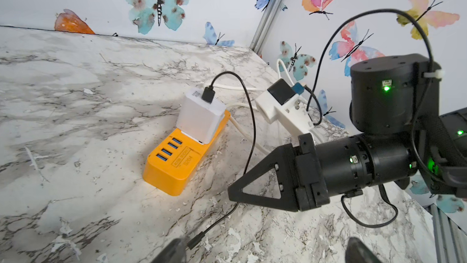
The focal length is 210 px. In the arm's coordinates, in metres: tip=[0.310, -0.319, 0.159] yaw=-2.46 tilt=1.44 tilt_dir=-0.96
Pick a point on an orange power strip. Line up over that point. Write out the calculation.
Orange power strip: at (174, 158)
Spot straight below the gripper: below the picture
Error right in the picture ≈ -0.058 m
Error up in the picture ≈ 0.132 m
Picture right, in the arm's axes = (cos(yaw), sin(yaw)) = (cos(-2.46), sin(-2.46)) = (-0.777, -0.630)
Picture up, in the arm's axes = (-sin(yaw), cos(yaw)) = (0.630, -0.777)
Move = error right * picture right + error up * picture up = -0.058 * (-0.777, -0.630) + 0.132 * (0.630, -0.777) = (0.128, -0.066) m
Target = tip + move = (0.310, -0.319) + (0.128, -0.066) = (0.438, -0.385) m
Length of the move = sqrt(0.128^2 + (-0.066)^2) = 0.144 m
Lined up before the move (within 0.02 m)? 0.144 >= 0.02, so no
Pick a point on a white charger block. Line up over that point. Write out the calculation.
White charger block: at (201, 115)
Spot straight below the gripper: below the picture
Error right in the picture ≈ -0.048 m
Error up in the picture ≈ 0.173 m
Picture right, in the arm's axes = (cos(yaw), sin(yaw)) = (cos(-2.46), sin(-2.46)) = (-0.777, -0.630)
Picture up, in the arm's axes = (-sin(yaw), cos(yaw)) = (0.630, -0.777)
Move = error right * picture right + error up * picture up = -0.048 * (-0.777, -0.630) + 0.173 * (0.630, -0.777) = (0.146, -0.104) m
Target = tip + move = (0.310, -0.319) + (0.146, -0.104) = (0.456, -0.423) m
Length of the move = sqrt(0.146^2 + (-0.104)^2) = 0.179 m
Lined up before the move (within 0.02 m)? 0.179 >= 0.02, so no
